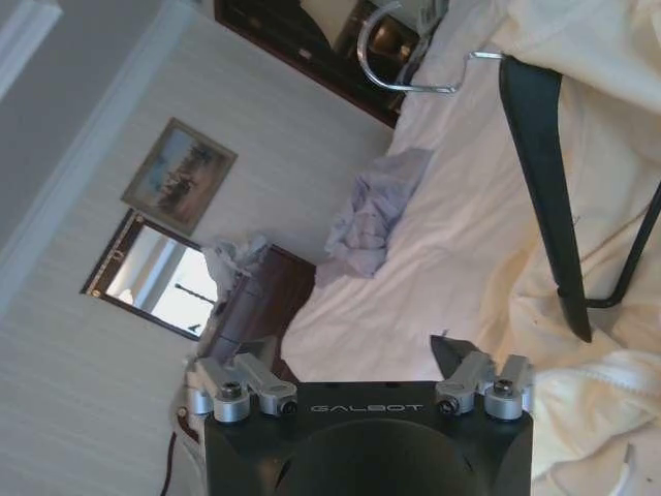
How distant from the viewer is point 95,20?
256.9cm

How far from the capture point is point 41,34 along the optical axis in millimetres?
2215

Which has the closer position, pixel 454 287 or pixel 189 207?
pixel 454 287

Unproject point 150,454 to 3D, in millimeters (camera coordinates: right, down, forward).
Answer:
(-1343, 1483, 3005)

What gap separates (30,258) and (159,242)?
0.89 m

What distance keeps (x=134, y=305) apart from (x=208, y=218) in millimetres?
851

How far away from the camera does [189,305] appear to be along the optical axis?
3.12 metres

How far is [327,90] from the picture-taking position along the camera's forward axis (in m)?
3.58

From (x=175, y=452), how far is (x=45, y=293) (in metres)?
1.47

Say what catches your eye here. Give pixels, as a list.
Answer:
- clothes hanger (547,197)

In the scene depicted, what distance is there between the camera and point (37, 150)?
2664 mm

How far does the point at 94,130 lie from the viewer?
10.154 feet

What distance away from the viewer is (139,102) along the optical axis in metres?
3.20

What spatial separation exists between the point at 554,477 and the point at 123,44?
11.922 ft

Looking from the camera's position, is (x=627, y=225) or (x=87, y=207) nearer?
(x=627, y=225)

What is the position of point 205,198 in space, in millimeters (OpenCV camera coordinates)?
(-1010, -439, 3255)

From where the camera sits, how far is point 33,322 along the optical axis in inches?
113.99

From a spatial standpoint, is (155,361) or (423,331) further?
(155,361)
